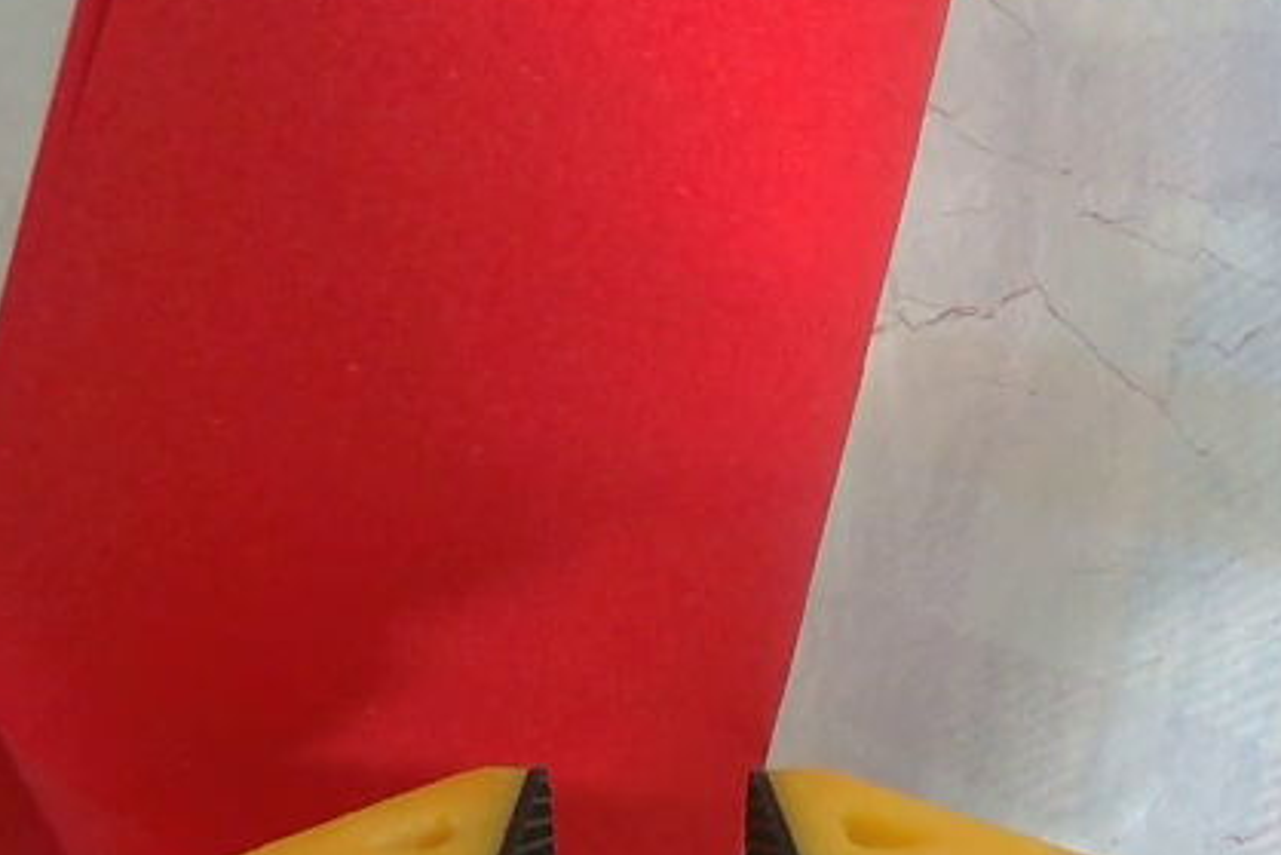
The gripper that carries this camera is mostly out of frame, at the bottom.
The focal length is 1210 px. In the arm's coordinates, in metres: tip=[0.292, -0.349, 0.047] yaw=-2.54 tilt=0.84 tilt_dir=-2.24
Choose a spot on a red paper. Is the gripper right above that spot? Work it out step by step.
Red paper: pixel (415, 409)
Where the gripper would land: (430, 712)
Offset right in the picture ≈ -0.001 m
Offset up in the picture ≈ 0.029 m
Picture right, in the arm's axes = (cos(yaw), sin(yaw)) = (cos(-2.54), sin(-2.54)) = (-0.824, -0.566)
Picture up, in the arm's axes = (-sin(yaw), cos(yaw)) = (0.566, -0.824)
Move = offset right × picture right + offset up × picture up = -0.001 × (-0.824, -0.566) + 0.029 × (0.566, -0.824) = (0.017, -0.023) m
New position = tip + move = (0.292, -0.349) + (0.017, -0.023) = (0.309, -0.372) m
Length of the move = √(0.017² + (-0.023)²) = 0.029 m
Lined up (within 0.02 m)? 0.029 ≥ 0.02, so no
